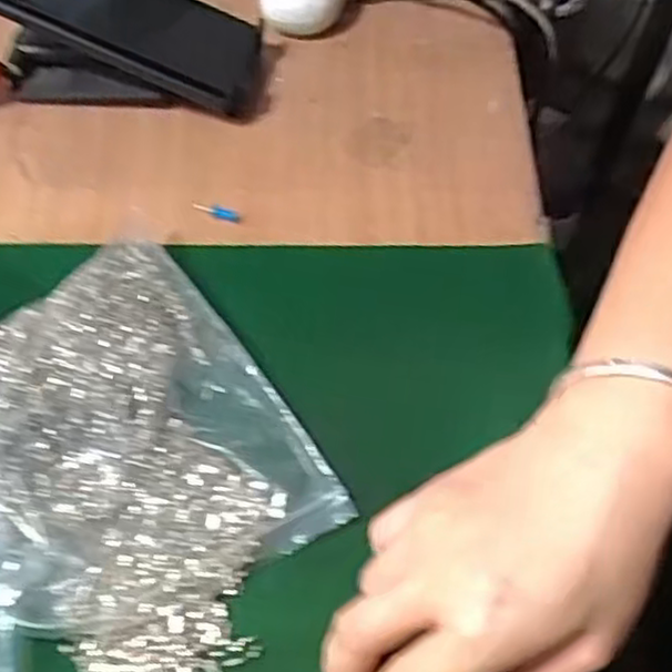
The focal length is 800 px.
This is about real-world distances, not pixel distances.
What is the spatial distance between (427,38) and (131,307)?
0.280 metres

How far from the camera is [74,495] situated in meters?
0.326

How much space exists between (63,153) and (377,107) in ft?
0.620

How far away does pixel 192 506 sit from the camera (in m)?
0.333

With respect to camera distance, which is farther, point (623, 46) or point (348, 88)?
point (623, 46)

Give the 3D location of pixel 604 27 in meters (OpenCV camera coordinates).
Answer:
(0.440, -0.509, 1.420)

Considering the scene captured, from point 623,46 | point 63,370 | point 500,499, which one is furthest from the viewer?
point 623,46

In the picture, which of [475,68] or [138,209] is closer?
[138,209]

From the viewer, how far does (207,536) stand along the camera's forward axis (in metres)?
0.327

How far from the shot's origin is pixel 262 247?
0.427m

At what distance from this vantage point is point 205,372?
377 mm

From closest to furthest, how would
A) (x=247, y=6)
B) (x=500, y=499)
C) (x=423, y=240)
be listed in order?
1. (x=500, y=499)
2. (x=423, y=240)
3. (x=247, y=6)

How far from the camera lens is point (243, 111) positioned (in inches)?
19.05

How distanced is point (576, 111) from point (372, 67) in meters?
0.959

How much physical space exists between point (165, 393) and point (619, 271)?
0.642 feet

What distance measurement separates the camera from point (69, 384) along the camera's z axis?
1.141 ft

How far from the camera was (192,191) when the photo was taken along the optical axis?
44.1 centimetres

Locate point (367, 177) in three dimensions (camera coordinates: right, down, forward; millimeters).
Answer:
(17, -88, 460)

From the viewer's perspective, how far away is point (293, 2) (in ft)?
1.694

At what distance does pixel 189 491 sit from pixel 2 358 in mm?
104

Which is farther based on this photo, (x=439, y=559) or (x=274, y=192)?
(x=274, y=192)

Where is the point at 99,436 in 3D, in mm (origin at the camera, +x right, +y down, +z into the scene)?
(-104, 44, 339)

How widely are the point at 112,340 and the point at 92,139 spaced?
0.165m
